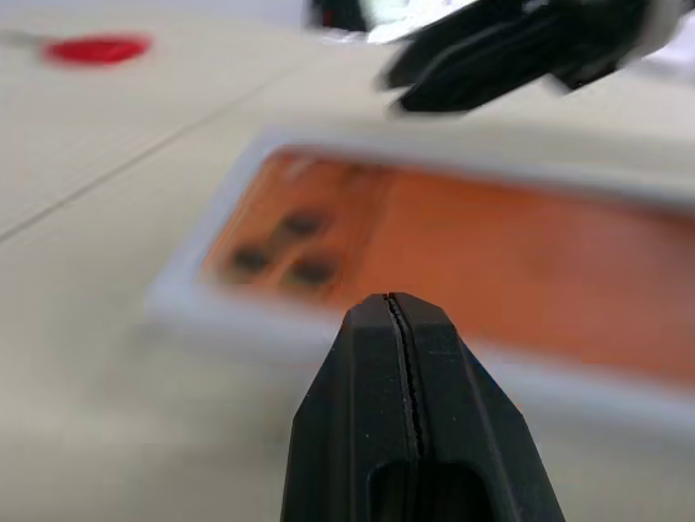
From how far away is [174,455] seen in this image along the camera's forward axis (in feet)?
0.406

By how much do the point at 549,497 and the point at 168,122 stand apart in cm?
33.0

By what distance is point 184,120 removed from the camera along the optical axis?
0.335m

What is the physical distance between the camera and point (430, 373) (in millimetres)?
66

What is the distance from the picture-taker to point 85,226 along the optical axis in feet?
0.701

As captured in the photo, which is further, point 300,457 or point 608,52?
point 608,52

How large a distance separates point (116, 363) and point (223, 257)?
0.148 ft

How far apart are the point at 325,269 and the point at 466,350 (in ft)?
0.237

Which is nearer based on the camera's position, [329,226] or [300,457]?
[300,457]

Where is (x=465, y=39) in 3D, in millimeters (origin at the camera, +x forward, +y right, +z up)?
(180, 43, 81)

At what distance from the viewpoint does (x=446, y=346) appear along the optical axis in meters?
0.071

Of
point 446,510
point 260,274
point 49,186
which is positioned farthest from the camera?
point 49,186

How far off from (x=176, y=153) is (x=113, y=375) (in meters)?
0.175

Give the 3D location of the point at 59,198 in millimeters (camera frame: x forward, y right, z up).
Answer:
(233, -138, 30)

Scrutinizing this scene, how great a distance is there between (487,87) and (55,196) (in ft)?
0.663

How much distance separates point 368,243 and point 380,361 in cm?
7.9

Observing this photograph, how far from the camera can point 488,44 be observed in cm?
17.6

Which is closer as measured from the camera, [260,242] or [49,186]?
[260,242]

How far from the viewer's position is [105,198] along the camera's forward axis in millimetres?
235

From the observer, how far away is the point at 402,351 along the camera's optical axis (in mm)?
70

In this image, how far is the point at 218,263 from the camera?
14.7 cm

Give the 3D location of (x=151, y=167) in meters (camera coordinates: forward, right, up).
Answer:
(0.268, -0.108, 0.051)

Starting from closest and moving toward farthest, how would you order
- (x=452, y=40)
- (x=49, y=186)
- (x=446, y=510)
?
(x=446, y=510)
(x=452, y=40)
(x=49, y=186)
